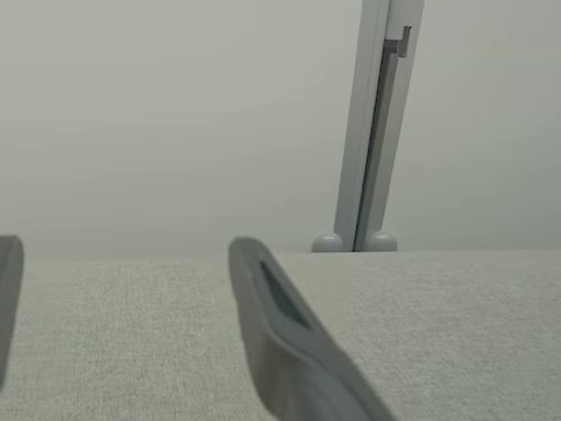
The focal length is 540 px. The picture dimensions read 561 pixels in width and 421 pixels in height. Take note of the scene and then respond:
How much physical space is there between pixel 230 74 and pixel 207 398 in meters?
0.451

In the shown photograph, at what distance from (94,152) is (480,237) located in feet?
1.724

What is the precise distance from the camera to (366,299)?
38.0cm

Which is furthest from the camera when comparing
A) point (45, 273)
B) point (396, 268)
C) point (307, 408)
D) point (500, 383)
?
point (396, 268)

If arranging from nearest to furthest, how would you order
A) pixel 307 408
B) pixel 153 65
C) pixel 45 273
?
pixel 307 408 → pixel 45 273 → pixel 153 65

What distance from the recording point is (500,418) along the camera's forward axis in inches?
11.21

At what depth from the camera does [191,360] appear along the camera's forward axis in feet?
0.980

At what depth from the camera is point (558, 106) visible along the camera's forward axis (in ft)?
2.441

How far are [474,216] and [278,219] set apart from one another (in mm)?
258

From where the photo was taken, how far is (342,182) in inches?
28.70

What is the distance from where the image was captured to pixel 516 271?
1.450 feet

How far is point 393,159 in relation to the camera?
735mm

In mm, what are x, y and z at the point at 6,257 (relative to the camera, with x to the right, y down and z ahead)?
(-47, 8, 85)

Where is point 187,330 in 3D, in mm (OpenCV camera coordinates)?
(-55, 74, 325)

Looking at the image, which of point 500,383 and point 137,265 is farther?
point 137,265

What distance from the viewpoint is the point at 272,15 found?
2.050 feet

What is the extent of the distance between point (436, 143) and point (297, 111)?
18.2cm

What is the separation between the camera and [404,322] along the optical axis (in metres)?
0.356

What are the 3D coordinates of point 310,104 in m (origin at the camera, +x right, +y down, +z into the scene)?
(0.034, -0.127, 0.677)

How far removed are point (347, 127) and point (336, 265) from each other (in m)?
0.305

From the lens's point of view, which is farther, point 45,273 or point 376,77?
point 376,77

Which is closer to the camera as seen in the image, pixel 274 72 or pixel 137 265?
pixel 137 265

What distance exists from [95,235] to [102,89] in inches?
7.76
